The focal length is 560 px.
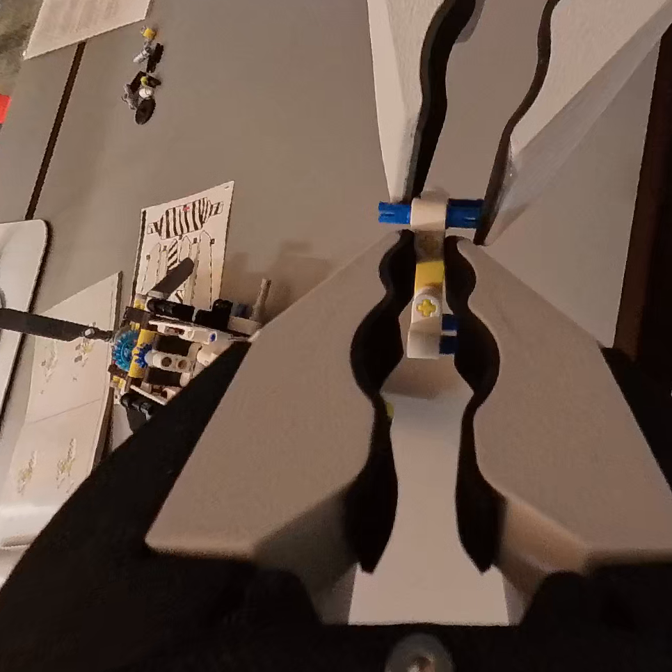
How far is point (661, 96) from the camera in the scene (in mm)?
195

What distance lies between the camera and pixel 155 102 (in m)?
0.48

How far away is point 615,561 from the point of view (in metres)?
0.06

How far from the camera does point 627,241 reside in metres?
0.19

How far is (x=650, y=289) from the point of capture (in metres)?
0.21

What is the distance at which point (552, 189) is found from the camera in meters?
0.22
